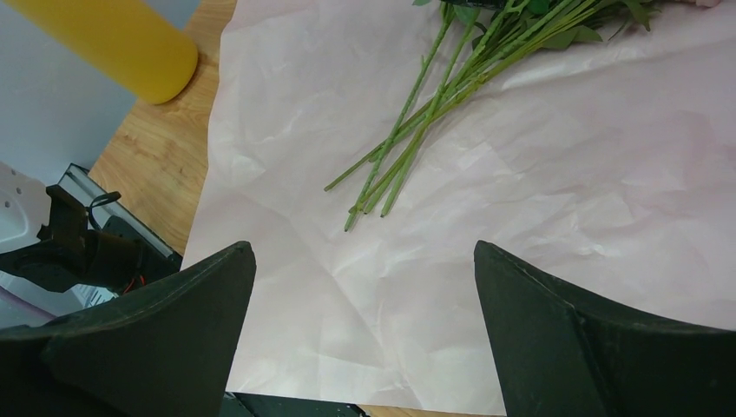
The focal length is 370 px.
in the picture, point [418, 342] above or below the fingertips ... below
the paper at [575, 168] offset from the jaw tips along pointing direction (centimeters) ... 12
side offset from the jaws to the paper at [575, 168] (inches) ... 7 right
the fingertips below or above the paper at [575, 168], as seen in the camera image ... below
